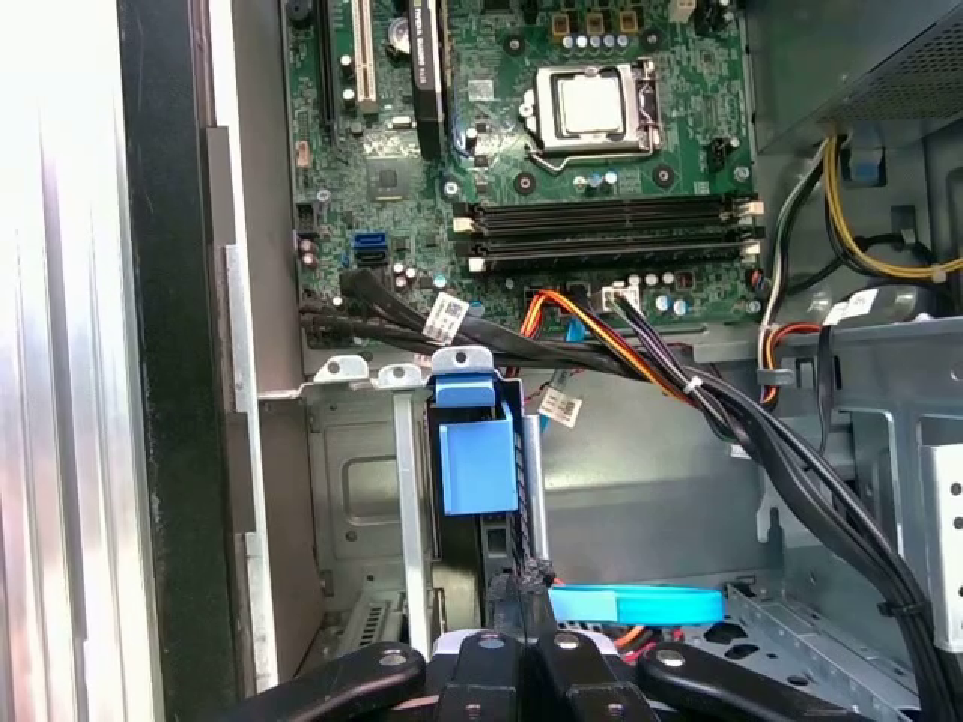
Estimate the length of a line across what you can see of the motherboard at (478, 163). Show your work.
True span ≈ 24.6 cm
Edges: (292, 163), (751, 163)
Span in pixels = 751 - 292 = 459 px
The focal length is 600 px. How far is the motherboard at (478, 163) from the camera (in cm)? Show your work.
Distance = focal length × true span / span in pixels = 600 × 24.6 / 459 = 32.2 cm
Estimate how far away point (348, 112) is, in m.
0.310
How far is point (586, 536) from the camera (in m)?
0.331
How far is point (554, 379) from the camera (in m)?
0.276
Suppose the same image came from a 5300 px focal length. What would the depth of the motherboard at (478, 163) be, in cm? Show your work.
Distance = focal length × true span / span in pixels = 5300 × 24.6 / 459 = 284.1 cm
